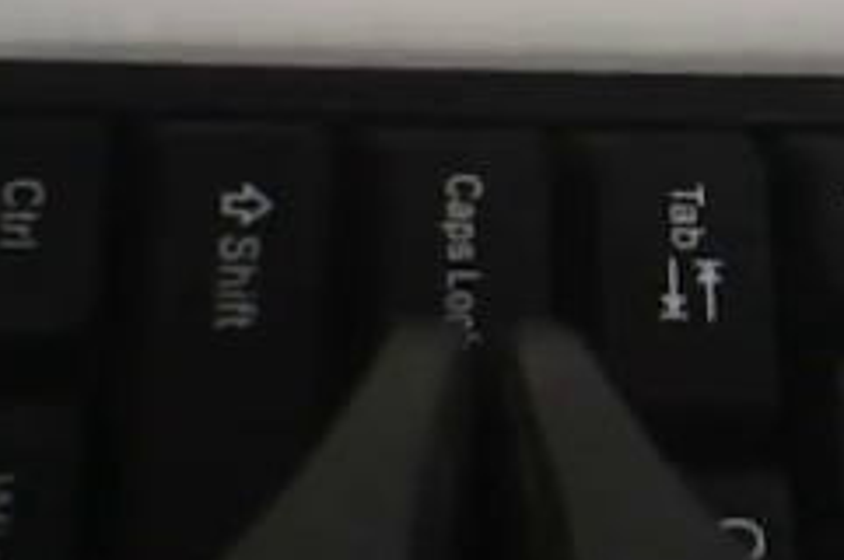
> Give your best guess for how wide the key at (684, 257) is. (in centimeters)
1.5
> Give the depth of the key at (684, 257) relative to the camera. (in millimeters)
148
